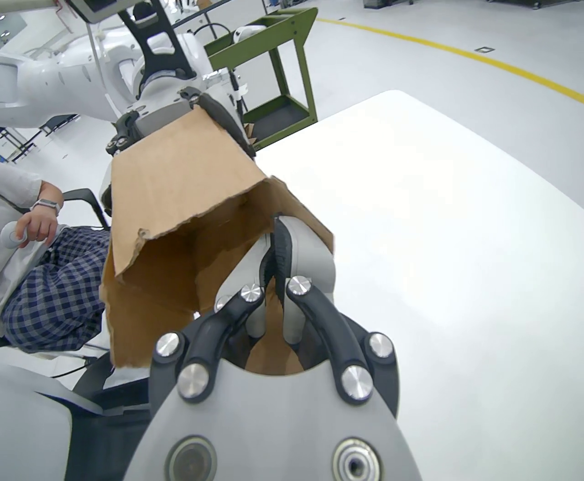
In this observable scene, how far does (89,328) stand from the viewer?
49.0 centimetres

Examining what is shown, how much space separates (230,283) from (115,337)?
61mm

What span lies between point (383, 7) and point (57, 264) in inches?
172.81

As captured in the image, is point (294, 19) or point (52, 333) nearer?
point (52, 333)

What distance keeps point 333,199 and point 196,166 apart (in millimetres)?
311

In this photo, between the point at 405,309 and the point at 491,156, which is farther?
the point at 491,156

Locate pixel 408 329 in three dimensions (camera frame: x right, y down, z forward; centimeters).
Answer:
(14.4, 11.0, 24.1)

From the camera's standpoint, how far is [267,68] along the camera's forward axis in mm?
1099

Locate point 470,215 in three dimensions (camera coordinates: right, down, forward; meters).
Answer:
(0.260, -0.025, 0.282)

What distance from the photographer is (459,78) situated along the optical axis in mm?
1379

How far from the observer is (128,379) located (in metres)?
0.579

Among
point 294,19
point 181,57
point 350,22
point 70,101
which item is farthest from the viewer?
point 350,22

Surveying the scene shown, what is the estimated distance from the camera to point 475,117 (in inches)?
45.25

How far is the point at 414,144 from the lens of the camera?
387 millimetres

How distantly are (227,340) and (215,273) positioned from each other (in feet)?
0.330

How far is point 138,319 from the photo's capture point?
0.111 meters

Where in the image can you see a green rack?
(268, 39)

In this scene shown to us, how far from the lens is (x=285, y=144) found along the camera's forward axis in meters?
0.537
